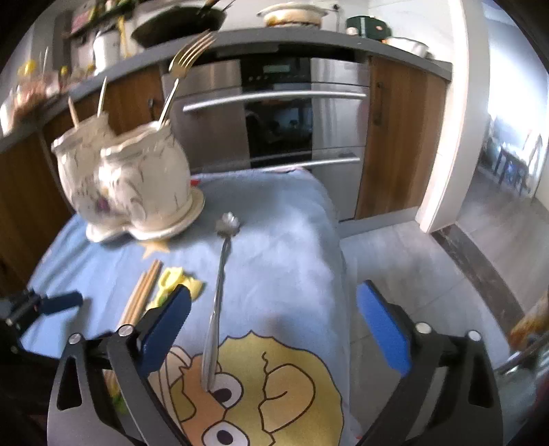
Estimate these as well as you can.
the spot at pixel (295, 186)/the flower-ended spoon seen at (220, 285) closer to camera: The flower-ended spoon seen at (220, 285)
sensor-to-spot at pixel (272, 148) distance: 57.9 cm
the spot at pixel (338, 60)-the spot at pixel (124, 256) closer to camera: The spot at pixel (124, 256)
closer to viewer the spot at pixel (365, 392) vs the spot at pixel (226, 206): The spot at pixel (226, 206)
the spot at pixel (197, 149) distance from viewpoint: 52.6 cm
